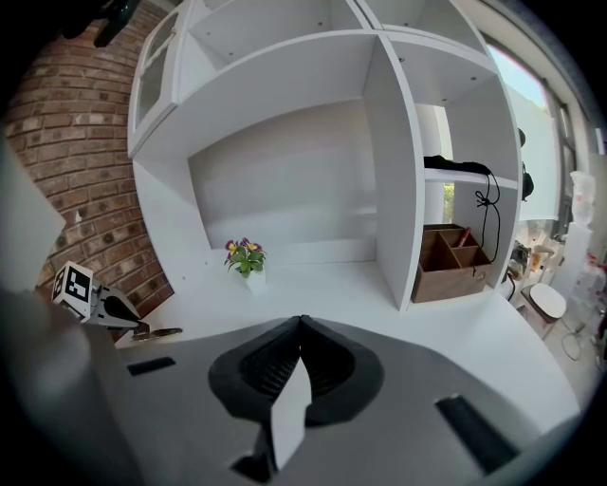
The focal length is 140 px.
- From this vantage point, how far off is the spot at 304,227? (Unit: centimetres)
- 55.8 centimetres
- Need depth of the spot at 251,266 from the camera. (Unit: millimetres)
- 345 millimetres
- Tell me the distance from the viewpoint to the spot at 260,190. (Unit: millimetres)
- 538 millimetres
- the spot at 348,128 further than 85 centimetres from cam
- No
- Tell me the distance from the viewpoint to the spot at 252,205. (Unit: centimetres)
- 56.8 centimetres
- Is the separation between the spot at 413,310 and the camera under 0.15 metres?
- No
